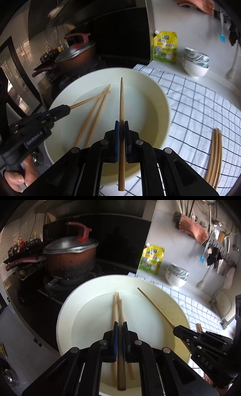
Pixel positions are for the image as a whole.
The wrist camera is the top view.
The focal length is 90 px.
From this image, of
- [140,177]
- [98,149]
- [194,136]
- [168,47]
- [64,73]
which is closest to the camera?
[98,149]

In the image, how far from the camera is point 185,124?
0.196m

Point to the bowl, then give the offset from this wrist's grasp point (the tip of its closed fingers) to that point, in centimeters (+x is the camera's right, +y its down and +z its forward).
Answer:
(164, 102), offset (8.2, -3.7, 3.5)

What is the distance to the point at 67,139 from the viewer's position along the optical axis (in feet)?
0.637

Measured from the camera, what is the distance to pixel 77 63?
287 mm

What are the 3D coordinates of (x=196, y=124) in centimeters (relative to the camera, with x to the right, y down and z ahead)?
(20.5, 6.0, 18.5)

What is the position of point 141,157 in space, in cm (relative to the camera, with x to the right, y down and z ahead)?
(1.6, 4.4, 6.5)

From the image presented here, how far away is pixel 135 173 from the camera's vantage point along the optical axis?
9.1 cm

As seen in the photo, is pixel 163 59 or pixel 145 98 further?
pixel 163 59

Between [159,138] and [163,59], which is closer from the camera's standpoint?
[159,138]

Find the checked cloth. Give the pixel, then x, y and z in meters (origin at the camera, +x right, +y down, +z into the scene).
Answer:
(195, 98), at (0.254, -0.016, 0.237)

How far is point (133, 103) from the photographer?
9.39 inches

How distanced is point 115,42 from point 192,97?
48.6cm

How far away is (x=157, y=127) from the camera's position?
18.4 cm

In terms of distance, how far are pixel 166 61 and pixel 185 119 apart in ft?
1.087

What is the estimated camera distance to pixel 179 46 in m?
0.330

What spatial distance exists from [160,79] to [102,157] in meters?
0.328

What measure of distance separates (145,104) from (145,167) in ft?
0.625

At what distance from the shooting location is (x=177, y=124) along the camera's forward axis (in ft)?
0.661
